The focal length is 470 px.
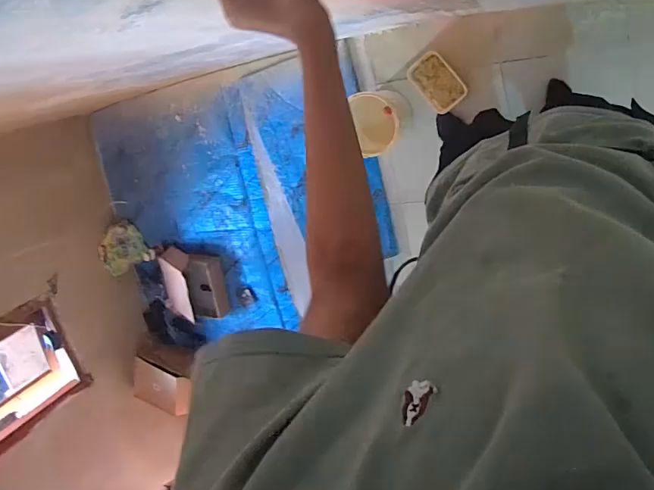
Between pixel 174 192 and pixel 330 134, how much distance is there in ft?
5.505

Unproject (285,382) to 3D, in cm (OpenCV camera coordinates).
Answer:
(-2.6, 8.3, 27.4)

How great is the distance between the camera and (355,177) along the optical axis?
1.368 feet

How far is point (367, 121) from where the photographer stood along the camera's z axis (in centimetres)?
130.2

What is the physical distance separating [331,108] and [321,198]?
0.267 ft

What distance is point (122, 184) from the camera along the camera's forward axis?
209.2cm

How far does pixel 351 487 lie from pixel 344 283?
0.220m

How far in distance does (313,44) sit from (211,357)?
0.279 meters

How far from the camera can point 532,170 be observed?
370 mm

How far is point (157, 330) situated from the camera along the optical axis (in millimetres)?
2513

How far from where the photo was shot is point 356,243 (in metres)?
0.411

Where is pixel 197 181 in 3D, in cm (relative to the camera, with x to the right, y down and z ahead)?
(-53.6, -25.0, 186.1)

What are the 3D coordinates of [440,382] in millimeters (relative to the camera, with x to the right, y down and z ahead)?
(56, 71, 226)

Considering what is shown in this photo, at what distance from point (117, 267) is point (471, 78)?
183.8 cm

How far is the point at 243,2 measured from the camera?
37.4 cm

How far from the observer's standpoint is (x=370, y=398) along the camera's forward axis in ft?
0.767

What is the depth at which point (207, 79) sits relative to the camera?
1639 millimetres
